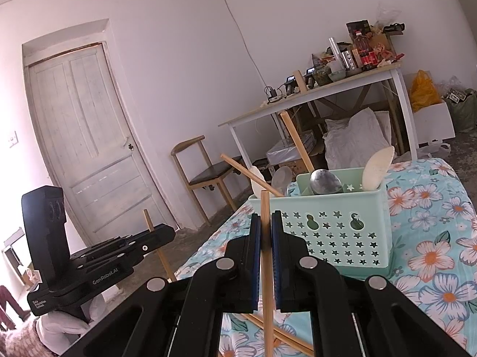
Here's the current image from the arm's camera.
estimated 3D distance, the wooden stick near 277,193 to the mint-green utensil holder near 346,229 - 9.8 cm
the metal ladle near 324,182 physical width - 3.6 cm
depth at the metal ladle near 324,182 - 24.0 cm
